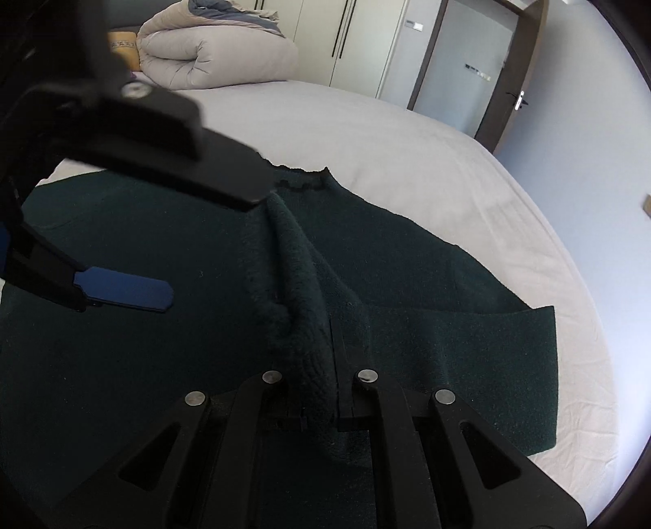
Q: Which lies at a shorter distance from the camera: the spot at pixel (x=403, y=399) or the spot at pixel (x=297, y=201)?
A: spot at pixel (x=403, y=399)
Q: Need depth of the spot at pixel (x=114, y=316) from the camera. (Unit: centimeters)
A: 15.4
Q: Estimate how far the spot at pixel (x=114, y=316) lies from the spot at pixel (x=297, y=201) in the physical scene. (Unit: centimeters)
A: 23.2
Q: Depth of the spot at pixel (x=184, y=315) from the viewer, in centimeters?
A: 17.3
Q: checking depth order, the spot at pixel (x=437, y=423) or the spot at pixel (x=416, y=131) nearer the camera?
A: spot at pixel (x=437, y=423)
Q: Tell me how far into the scene the spot at pixel (x=425, y=254) sits, measured from the camera. (Unit: centimeters)
A: 26.9
Q: How long would a straight line from the spot at pixel (x=425, y=254) to the spot at pixel (x=184, y=315) be, in centimeters?
A: 24.7
Q: how far is it the spot at pixel (x=416, y=131) to the spot at pixel (x=403, y=399)
(Unit: centimeters)
A: 102.1
